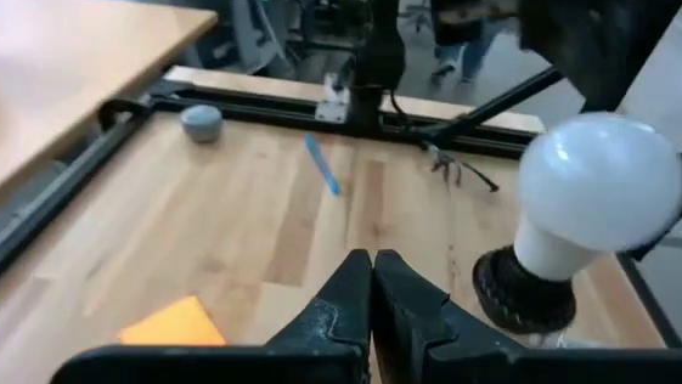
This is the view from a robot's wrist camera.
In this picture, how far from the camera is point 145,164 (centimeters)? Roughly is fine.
58 cm from the camera.

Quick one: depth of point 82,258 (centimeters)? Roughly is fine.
Close to 44 cm.

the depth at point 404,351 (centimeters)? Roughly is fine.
Around 7 cm.

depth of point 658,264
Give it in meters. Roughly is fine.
1.65 m, roughly.

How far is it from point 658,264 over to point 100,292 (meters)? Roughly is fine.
Just about 2.02 m.

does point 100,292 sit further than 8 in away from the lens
Yes.

